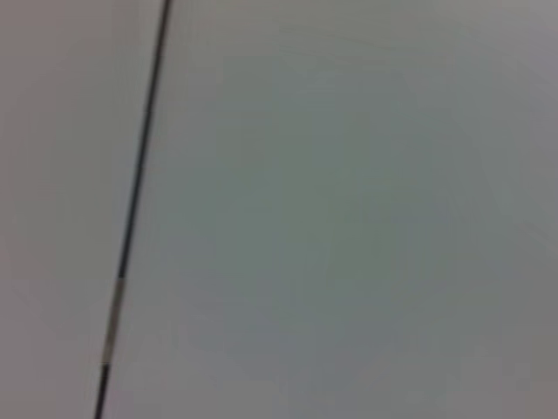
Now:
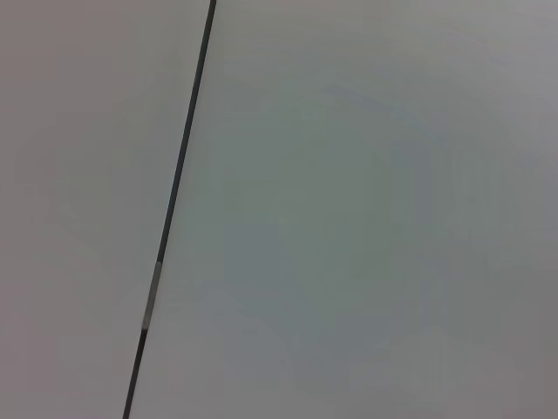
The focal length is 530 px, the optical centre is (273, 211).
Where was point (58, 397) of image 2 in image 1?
out of view
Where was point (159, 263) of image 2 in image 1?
[121, 279]
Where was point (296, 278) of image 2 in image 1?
[301, 284]
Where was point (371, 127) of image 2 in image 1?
[390, 85]
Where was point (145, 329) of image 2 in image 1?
[106, 362]
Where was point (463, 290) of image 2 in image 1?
[510, 286]
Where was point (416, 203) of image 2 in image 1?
[449, 181]
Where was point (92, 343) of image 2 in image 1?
[41, 386]
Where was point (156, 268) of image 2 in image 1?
[119, 283]
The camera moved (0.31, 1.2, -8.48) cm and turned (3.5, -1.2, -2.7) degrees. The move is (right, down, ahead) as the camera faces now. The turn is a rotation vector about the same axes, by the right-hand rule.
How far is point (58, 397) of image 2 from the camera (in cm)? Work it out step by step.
In image 1: out of view, so can't triangulate
Estimated depth: about 34.0 cm
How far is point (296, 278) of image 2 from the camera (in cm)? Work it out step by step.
In image 1: (301, 284)
Lens distortion: small
Without the rotation = (301, 284) rotated by (-3.5, 1.2, 2.7) degrees = (308, 319)
Parallax in y = 319 - 278 = 41 px
Pixels from centre = 319 - 211 = 108 px
Depth = (focal length * move down - pixels from centre * move ahead) / parallax = (530 * 1.2 - 108 * (-8.48)) / 41 = (636 - (-915.84)) / 41 = 1551.84 / 41 = 37.8 cm
